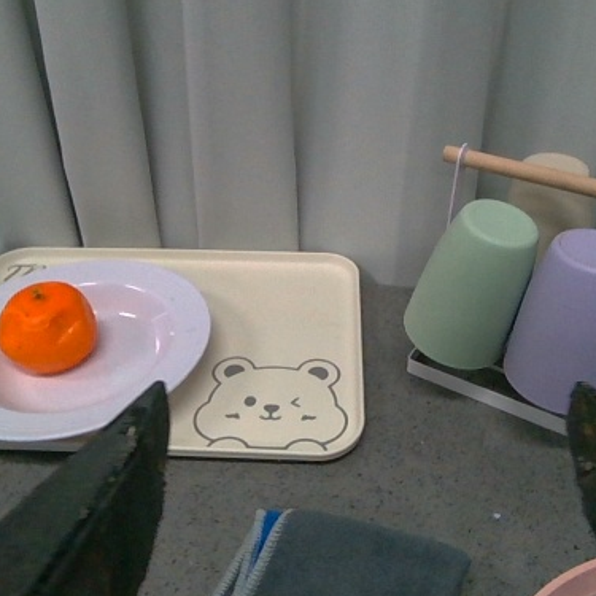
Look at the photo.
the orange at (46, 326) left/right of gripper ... left
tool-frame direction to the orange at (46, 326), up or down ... down
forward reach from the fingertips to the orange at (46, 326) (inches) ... 13
